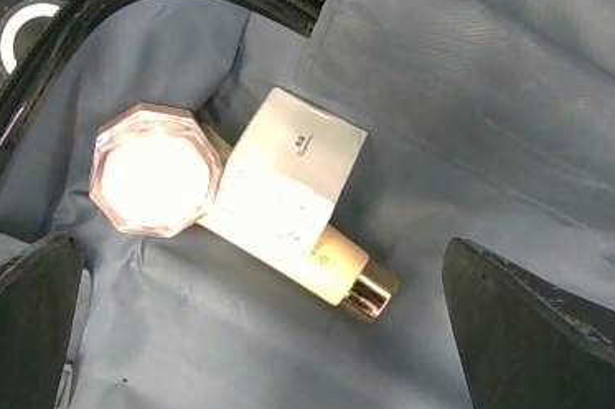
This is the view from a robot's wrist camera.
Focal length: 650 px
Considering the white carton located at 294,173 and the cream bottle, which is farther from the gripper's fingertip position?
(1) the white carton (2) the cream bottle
(2) the cream bottle
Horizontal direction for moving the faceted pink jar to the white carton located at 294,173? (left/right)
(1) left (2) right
(2) right
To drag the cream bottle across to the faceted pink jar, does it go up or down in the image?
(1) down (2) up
(2) up
